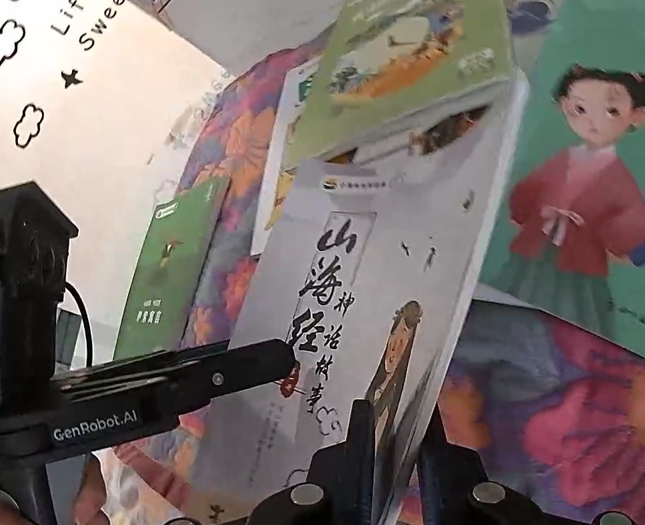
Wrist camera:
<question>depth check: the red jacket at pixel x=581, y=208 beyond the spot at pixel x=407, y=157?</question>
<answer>no</answer>
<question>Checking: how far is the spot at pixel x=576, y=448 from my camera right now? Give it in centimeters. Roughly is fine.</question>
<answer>12 cm or so.</answer>
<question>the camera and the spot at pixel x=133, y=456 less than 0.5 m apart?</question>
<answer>yes</answer>
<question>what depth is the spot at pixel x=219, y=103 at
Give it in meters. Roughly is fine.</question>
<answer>About 0.56 m.</answer>
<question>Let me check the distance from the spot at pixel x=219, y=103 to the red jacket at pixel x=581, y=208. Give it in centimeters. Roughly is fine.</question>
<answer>approx 53 cm</answer>
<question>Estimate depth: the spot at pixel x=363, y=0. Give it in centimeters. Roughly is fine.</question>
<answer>35 cm.</answer>
